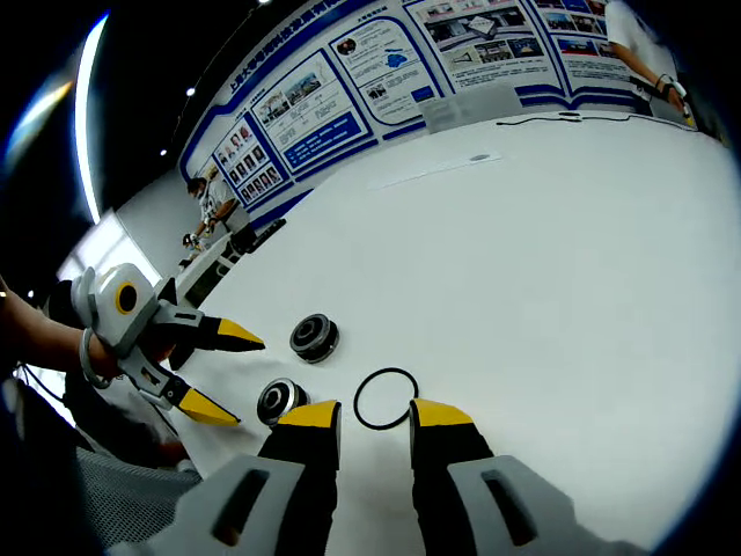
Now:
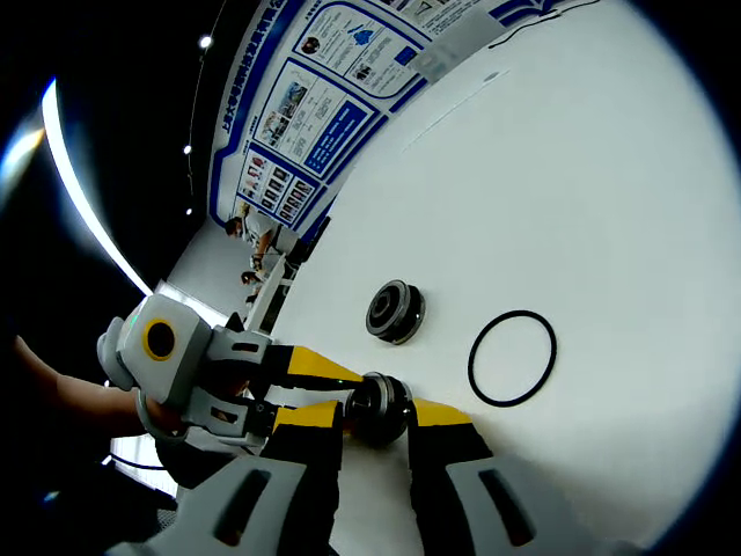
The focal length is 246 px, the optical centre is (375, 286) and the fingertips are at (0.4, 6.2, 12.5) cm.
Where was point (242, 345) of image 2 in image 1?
[183, 315]
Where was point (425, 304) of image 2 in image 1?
[339, 339]
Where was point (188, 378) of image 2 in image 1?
[136, 334]
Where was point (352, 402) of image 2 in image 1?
[266, 396]
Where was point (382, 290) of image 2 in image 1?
[309, 318]
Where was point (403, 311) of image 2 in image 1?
[321, 340]
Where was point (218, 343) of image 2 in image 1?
[163, 312]
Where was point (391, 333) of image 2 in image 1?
[307, 353]
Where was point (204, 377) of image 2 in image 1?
[144, 339]
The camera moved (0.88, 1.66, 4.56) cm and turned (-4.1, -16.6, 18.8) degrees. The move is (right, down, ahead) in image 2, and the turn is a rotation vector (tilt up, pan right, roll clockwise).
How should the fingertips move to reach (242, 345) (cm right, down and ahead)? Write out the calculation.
Same point in image 1: (183, 315)
Lens distortion: too large to triangulate
Estimated depth ≈ 15.8 cm
Right of the camera ≈ -9.7 cm
Down from the camera ≈ 4.3 cm
Offset = (right, down, depth) - fingertips = (-9.7, 4.3, 15.8) - (0.4, 6.2, 12.5) = (-10.1, -1.9, 3.3) cm
Between the fingers? no
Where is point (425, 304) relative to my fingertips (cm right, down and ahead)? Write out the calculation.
Same point in image 1: (339, 339)
Lens distortion: too large to triangulate
Estimated depth ≈ 16.4 cm
Right of the camera = (x - centre x) * depth / focal length = (425 - 375) * 16.4 / 246 = 3.3 cm
Down from the camera = (y - centre y) * depth / focal length = (304 - 286) * 16.4 / 246 = 1.2 cm
Offset = (right, down, depth) - fingertips = (3.3, 1.2, 16.4) - (0.4, 6.2, 12.5) = (2.9, -5.0, 3.9) cm
Between the fingers? no
